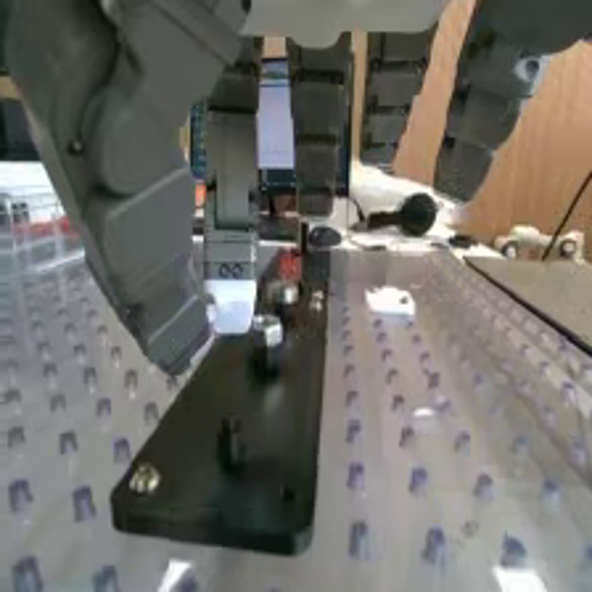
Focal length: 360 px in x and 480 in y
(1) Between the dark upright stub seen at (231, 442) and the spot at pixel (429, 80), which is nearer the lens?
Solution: Going with the dark upright stub seen at (231, 442).
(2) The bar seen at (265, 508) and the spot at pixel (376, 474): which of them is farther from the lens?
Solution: That's the spot at pixel (376, 474).
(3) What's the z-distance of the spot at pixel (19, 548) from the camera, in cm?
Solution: Close to 11.4 cm.
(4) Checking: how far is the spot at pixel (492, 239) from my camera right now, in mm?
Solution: The depth is 2651 mm.
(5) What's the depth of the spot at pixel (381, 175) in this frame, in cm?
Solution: 121.0 cm from the camera.
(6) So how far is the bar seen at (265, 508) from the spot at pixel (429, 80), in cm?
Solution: 280.0 cm
